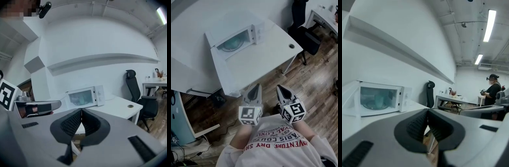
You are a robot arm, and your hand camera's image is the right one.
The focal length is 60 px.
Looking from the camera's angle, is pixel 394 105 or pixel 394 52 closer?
pixel 394 105

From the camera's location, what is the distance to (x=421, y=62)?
1.063 meters

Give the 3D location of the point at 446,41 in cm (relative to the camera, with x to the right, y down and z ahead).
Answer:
(72.4, -146.9, 169.2)

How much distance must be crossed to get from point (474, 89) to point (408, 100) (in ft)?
14.582

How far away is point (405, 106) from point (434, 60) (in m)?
1.015

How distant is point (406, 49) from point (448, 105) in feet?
10.188

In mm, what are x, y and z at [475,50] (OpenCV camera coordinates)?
(2540, -1661, 2132)

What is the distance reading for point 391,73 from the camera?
2.164 feet

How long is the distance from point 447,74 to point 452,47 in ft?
4.870

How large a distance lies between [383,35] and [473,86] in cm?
477.2

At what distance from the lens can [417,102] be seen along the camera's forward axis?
1.128 metres

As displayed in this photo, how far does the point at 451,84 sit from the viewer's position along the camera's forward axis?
352.7cm

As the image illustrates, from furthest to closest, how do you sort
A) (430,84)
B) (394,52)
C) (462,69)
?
(462,69)
(430,84)
(394,52)

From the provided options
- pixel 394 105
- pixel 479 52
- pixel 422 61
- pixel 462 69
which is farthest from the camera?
pixel 462 69

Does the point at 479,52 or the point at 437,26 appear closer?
the point at 437,26

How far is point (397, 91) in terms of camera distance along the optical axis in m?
0.472

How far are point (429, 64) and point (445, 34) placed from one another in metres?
1.473

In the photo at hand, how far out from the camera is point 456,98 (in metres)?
1.510

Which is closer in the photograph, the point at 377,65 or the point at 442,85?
the point at 377,65

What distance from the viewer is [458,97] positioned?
1734mm

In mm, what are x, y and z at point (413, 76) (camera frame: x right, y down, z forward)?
(-195, -122, 962)

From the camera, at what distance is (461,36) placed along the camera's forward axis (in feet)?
5.477

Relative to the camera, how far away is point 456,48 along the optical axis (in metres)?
2.344
